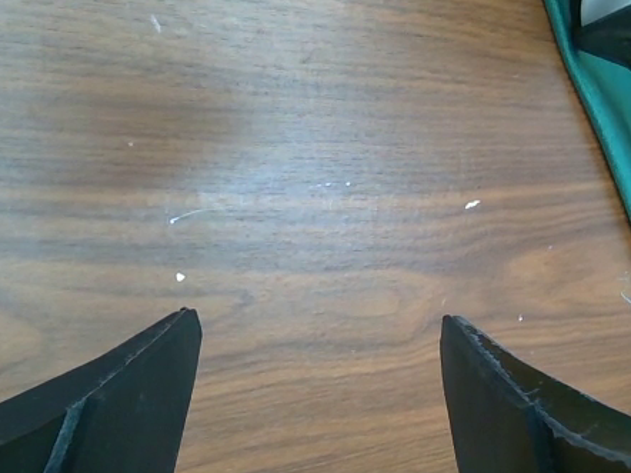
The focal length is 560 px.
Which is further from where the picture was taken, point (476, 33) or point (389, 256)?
point (389, 256)

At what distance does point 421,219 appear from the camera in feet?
0.919

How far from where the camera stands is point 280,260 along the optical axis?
0.260 meters

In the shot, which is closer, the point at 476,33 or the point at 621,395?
the point at 476,33

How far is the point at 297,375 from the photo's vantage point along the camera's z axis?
285mm

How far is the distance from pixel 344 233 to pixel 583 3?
0.163 meters

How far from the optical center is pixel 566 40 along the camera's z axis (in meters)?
0.269

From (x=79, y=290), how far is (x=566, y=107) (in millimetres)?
254

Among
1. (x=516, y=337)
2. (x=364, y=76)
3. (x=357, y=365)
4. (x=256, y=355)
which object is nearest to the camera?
(x=364, y=76)

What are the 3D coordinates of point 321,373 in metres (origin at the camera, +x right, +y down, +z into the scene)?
(0.004, 0.071, 0.290)

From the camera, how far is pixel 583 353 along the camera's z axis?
1.186ft

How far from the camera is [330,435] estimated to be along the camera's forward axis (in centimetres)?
30.6

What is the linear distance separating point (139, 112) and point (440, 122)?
137mm

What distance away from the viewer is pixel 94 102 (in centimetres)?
21.2

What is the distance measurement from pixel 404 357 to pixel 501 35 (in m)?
0.175

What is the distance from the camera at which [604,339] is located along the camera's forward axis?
36.5 centimetres

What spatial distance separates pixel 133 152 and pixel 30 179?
0.038 meters

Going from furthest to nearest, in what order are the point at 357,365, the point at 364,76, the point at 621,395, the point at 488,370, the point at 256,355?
the point at 621,395, the point at 357,365, the point at 256,355, the point at 364,76, the point at 488,370

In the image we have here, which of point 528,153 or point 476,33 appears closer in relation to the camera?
point 476,33

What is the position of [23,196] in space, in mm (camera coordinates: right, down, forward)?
(-109, -15, 214)

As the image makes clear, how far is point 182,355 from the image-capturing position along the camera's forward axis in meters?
0.134

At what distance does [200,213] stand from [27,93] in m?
0.077

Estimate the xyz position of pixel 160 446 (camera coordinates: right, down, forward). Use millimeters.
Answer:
(-33, 44, 120)
